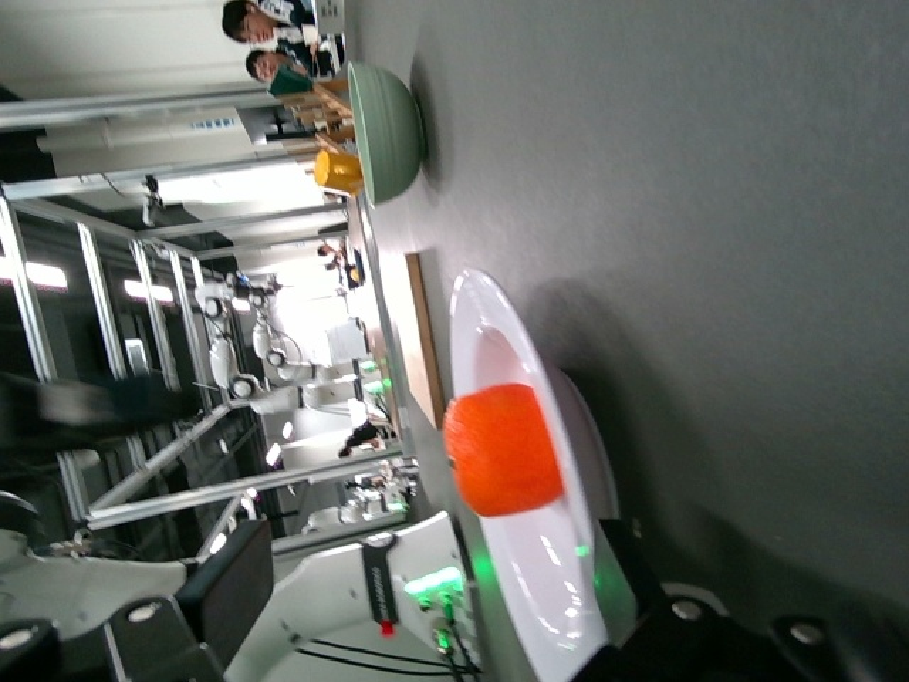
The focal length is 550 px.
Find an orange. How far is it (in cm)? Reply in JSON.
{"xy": [493, 429], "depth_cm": 25.7}
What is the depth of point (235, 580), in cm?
12.7
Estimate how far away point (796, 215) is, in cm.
11.9
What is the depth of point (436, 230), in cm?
53.9
